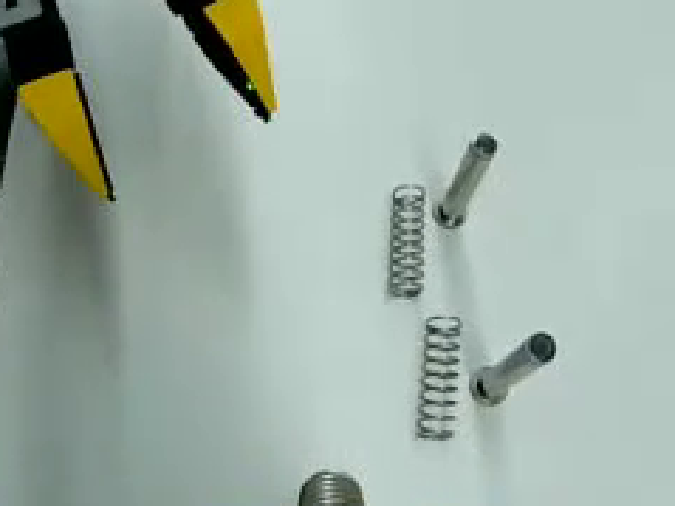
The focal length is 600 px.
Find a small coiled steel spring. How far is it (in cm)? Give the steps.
Location: (441, 357)
Opposite edges: (434, 440), (445, 319)
Span in the image = sqrt((445 - 434)^2 + (440 - 319)^2) = 121 px
Actual span ≈ 5.3 cm
Depth = focal length * actual span / span in the image = 600 * 5.3 / 121 = 26.3 cm
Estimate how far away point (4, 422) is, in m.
0.22
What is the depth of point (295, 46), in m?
0.33
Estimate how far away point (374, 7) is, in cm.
35.3
